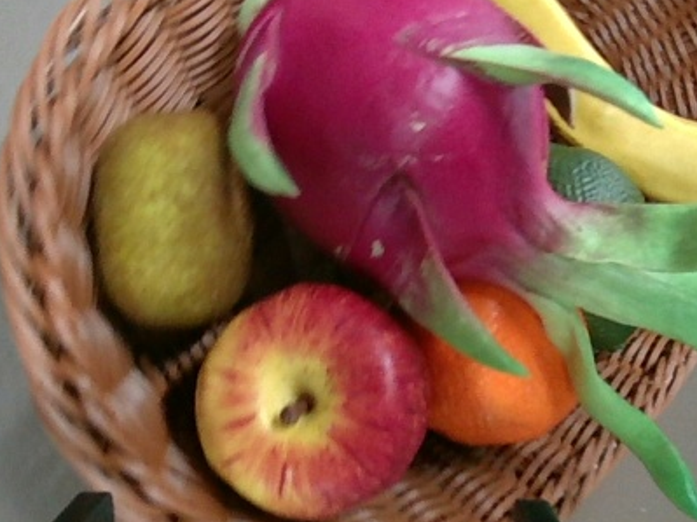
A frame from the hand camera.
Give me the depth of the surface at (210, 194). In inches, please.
Its depth is about 7.9 in.
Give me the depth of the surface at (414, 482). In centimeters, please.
Maybe 25.3 cm.
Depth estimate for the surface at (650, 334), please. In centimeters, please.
Around 28.5 cm.
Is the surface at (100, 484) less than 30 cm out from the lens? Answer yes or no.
Yes.
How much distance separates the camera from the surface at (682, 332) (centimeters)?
It's roughly 20.8 cm from the lens.
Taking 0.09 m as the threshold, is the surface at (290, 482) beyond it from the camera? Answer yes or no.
Yes.
